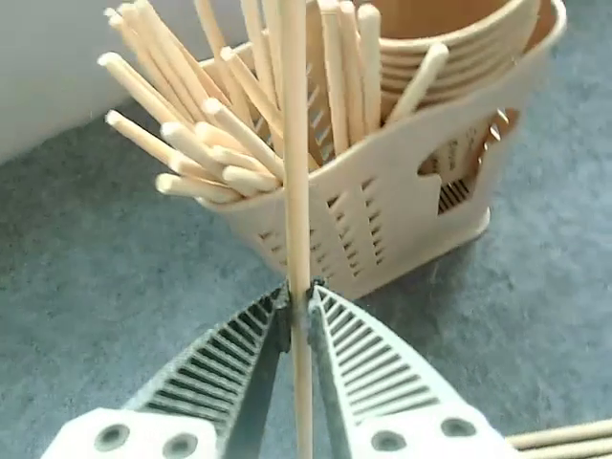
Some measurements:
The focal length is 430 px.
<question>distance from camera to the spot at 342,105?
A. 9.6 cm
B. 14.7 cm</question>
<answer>B</answer>
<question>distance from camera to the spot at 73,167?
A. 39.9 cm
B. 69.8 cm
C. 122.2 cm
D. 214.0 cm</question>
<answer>A</answer>
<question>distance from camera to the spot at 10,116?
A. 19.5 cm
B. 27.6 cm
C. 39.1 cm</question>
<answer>C</answer>
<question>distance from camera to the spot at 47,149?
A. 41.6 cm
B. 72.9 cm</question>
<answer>A</answer>
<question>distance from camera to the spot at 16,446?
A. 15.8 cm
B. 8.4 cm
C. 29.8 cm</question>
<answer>C</answer>
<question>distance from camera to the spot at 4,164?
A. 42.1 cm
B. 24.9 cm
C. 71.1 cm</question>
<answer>A</answer>
